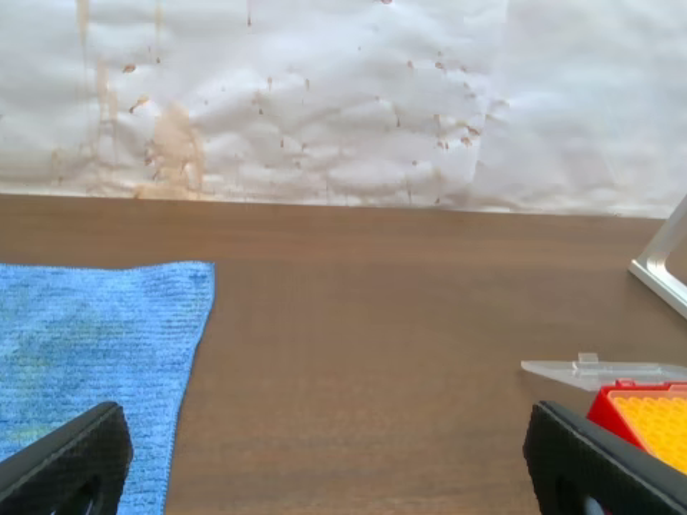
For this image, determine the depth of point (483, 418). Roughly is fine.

328 millimetres

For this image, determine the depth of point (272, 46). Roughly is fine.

531 millimetres

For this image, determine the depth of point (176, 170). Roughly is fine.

582 millimetres

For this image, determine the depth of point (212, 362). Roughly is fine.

344 millimetres

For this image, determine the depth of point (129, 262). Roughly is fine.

450 millimetres

